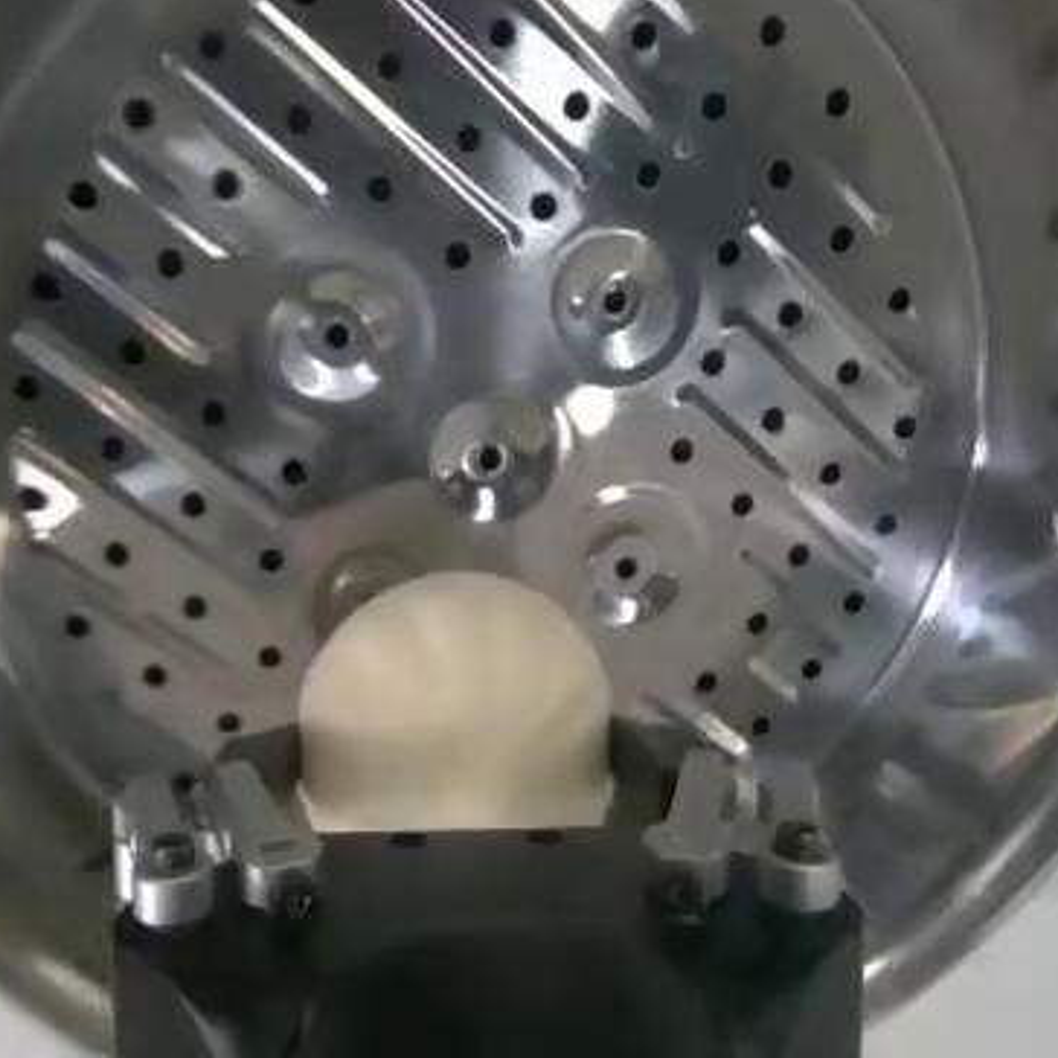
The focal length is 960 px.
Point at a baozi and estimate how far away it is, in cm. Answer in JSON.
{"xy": [457, 701], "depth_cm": 22.9}
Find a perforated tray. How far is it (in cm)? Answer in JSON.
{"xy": [777, 428], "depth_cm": 25.4}
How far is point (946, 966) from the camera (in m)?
0.232
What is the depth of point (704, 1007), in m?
0.125
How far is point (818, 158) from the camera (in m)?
0.237
